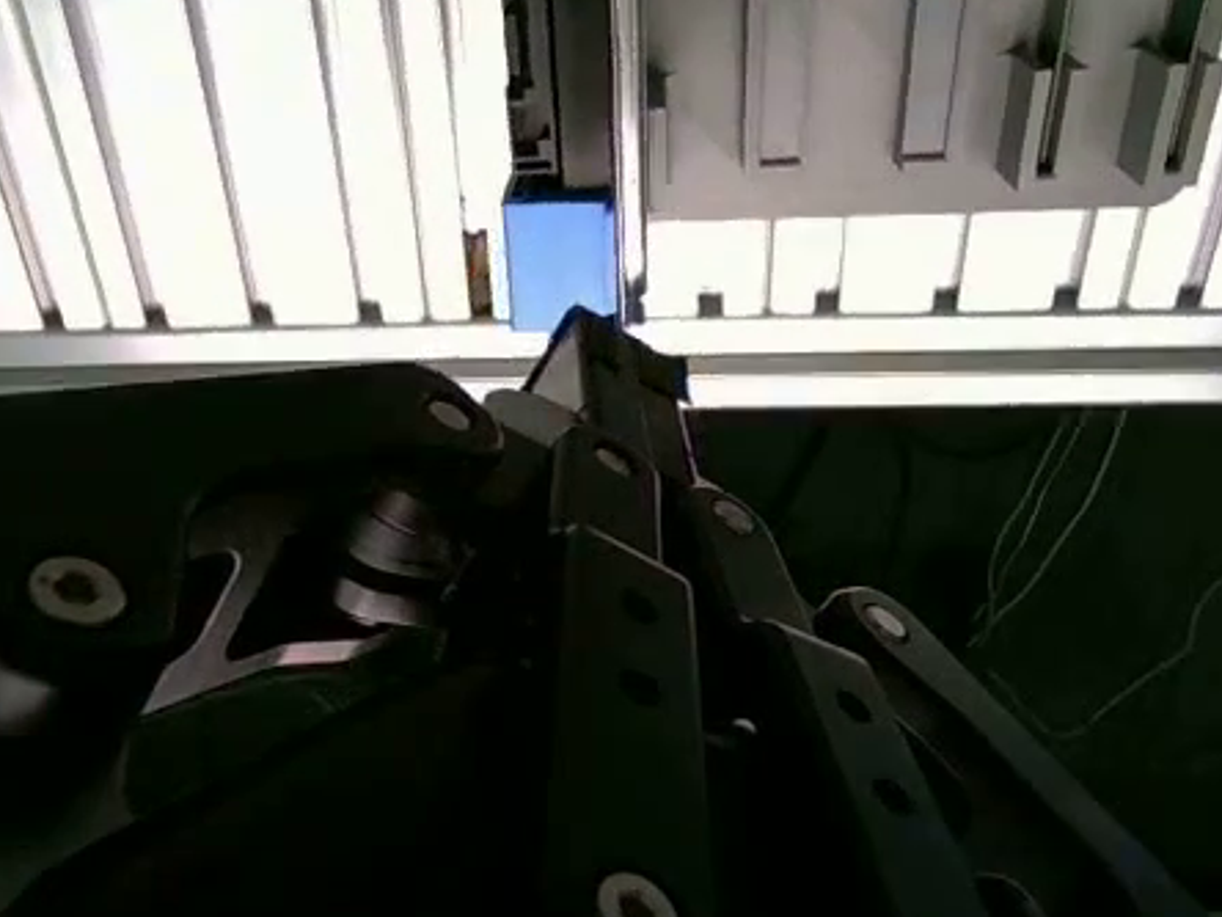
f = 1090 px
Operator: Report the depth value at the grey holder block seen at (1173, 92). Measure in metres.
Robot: 0.30
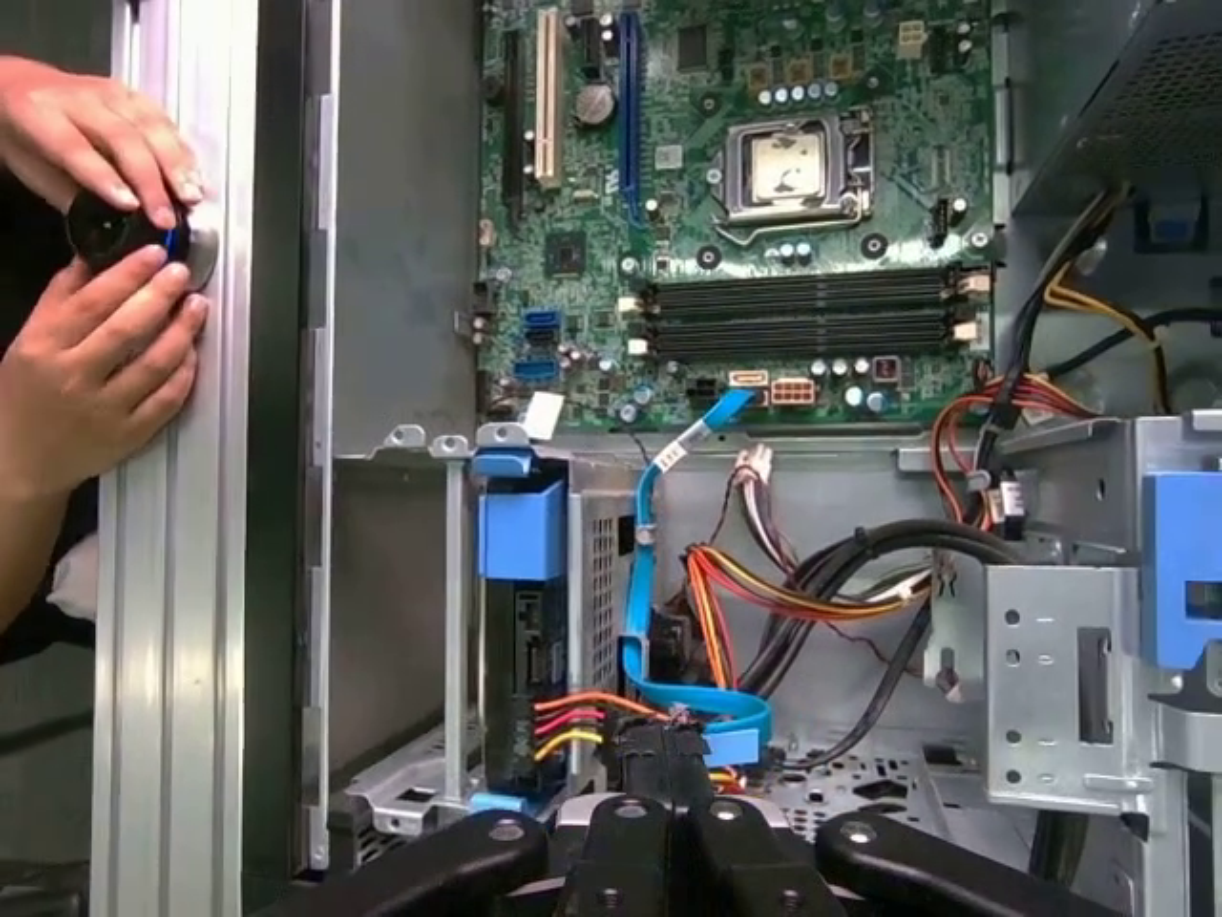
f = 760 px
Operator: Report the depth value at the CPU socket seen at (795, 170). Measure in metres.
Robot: 0.35
